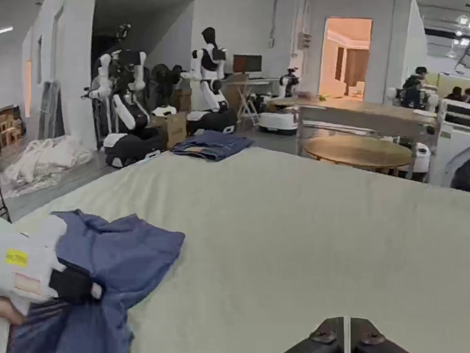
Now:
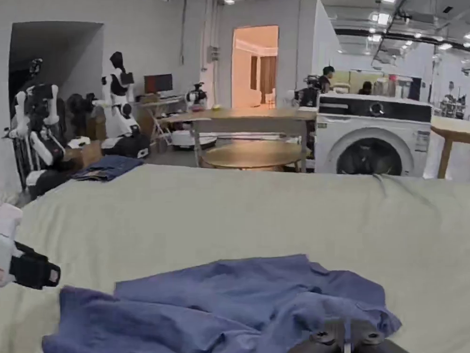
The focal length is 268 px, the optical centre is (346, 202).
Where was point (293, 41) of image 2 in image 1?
[386, 37]
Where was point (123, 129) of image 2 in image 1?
[211, 104]
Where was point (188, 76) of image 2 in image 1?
[277, 60]
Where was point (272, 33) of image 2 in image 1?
[365, 26]
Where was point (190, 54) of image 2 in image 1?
[280, 38]
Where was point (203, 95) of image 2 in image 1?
[295, 81]
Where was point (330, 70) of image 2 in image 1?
[423, 70]
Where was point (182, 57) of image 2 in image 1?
[273, 40]
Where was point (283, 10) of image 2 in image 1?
[377, 4]
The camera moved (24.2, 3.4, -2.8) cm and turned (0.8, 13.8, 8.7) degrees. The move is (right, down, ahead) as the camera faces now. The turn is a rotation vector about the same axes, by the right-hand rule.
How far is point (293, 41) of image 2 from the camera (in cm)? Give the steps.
Match in image 1: (386, 37)
Lens distortion: too large to triangulate
Depth by eye ≈ 538.0 cm
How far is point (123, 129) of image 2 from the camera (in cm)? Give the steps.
Match in image 1: (211, 104)
Lens distortion: too large to triangulate
Depth by eye ≈ 273.1 cm
